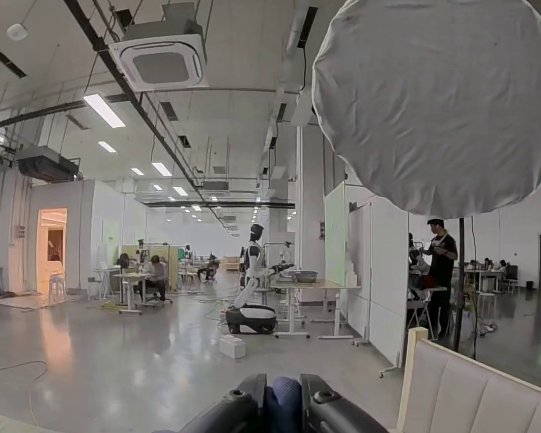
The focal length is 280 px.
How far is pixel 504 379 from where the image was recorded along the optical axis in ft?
1.348

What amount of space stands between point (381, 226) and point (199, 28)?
10.027ft

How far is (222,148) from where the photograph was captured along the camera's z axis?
8.830m

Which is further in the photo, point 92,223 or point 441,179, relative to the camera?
point 92,223

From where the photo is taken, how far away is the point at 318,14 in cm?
420.0

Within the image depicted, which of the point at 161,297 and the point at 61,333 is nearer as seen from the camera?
the point at 61,333

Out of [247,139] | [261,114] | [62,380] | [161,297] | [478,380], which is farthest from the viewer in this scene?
[247,139]

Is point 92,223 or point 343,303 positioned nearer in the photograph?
point 343,303

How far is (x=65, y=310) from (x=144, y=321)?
2008 mm

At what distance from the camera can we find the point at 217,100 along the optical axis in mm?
7040

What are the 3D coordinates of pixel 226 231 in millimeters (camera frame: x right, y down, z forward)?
(-1261, 404, 7879)

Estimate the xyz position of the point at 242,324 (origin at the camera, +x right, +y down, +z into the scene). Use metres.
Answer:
(-0.398, 1.477, 3.623)

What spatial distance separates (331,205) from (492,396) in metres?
4.042

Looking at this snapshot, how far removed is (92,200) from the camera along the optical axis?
20.558 ft

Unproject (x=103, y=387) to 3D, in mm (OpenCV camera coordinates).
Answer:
(-1460, 1382, 1785)

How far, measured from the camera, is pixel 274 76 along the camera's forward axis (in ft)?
20.021

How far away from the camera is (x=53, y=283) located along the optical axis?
16.812 feet

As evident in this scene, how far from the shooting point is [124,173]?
7.505m

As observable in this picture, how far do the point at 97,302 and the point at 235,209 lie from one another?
4.453m

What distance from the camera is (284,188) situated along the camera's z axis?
8.002 meters

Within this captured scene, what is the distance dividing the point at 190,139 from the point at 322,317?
702.3 centimetres

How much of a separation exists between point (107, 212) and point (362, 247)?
6.448 m

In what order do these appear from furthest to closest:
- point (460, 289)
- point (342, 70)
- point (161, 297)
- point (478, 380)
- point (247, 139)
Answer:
point (247, 139) → point (161, 297) → point (460, 289) → point (342, 70) → point (478, 380)
